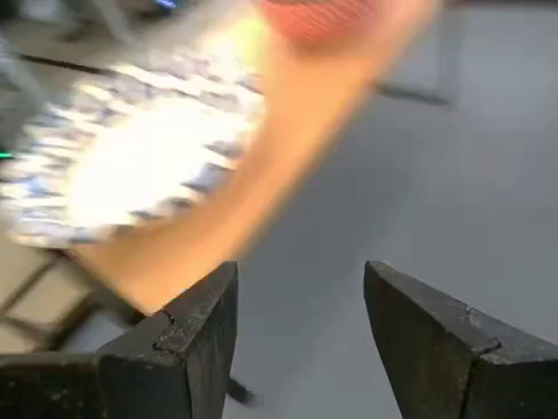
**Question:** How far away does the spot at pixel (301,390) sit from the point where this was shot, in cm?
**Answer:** 30.7

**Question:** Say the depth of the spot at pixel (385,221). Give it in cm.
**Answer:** 38.4

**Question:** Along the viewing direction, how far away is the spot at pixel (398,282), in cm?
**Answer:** 9.0

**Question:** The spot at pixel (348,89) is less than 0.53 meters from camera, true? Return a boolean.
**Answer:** true

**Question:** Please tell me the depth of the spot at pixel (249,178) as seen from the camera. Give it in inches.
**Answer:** 10.2

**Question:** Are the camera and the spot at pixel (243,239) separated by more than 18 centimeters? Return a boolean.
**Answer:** true

